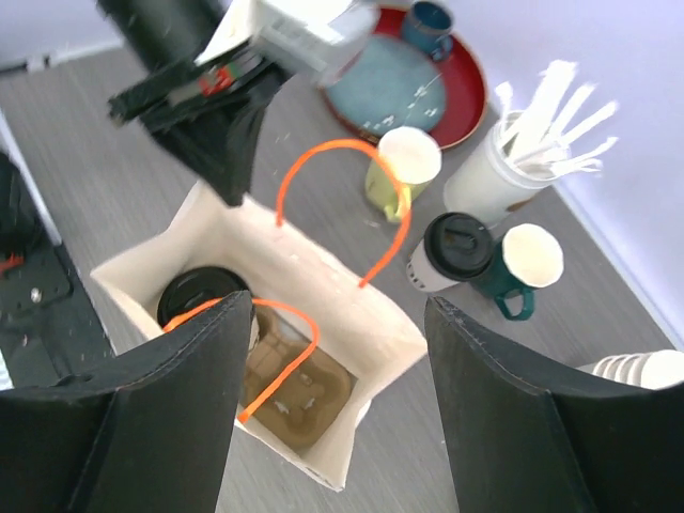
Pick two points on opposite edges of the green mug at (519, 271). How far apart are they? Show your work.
Actual size ≈ 11.7 cm
Opposite edges: (496, 304), (548, 232)
Size in the image = √((548 - 496)² + (304 - 232)²) = 89 px
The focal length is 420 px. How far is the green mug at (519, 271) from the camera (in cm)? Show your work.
Depth = focal length × actual size / size in the image = 420 × 11.7 / 89 = 55.2 cm
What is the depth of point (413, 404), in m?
0.541
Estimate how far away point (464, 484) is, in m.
0.102
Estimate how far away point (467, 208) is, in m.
0.616
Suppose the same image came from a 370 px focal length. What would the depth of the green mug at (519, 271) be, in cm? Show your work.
Depth = focal length × actual size / size in the image = 370 × 11.7 / 89 = 48.6 cm
